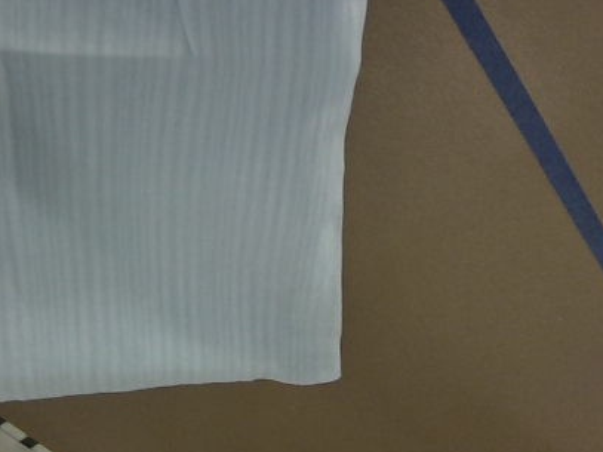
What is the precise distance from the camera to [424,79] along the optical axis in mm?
274

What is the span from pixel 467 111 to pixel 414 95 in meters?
0.02

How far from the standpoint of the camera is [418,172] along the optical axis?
11.58 inches

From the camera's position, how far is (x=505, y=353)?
0.35 meters

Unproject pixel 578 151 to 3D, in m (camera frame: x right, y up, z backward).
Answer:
(0.118, 0.032, -0.305)

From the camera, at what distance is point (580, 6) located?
27.3 centimetres

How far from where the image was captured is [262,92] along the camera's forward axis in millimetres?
253

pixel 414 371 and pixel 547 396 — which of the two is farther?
pixel 547 396

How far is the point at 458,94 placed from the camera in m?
0.28

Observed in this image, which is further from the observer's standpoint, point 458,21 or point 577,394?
point 577,394

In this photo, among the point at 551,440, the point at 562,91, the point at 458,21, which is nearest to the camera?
the point at 458,21

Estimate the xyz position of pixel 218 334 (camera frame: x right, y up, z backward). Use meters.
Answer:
(-0.037, -0.048, -0.301)

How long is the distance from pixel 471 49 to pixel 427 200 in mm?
66

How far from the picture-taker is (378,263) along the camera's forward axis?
31.2cm

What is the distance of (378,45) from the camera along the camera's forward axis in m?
0.26

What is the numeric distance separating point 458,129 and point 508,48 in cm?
3.7

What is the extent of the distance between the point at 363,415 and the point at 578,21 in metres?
0.21

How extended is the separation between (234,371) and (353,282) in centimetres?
6.7

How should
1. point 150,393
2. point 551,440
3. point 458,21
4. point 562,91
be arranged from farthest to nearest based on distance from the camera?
point 551,440 > point 150,393 > point 562,91 > point 458,21

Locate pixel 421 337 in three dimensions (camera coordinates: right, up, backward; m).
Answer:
(0.057, -0.053, -0.336)

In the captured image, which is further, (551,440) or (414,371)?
(551,440)

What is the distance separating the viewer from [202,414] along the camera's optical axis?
33.7 centimetres

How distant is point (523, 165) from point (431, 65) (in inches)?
2.55
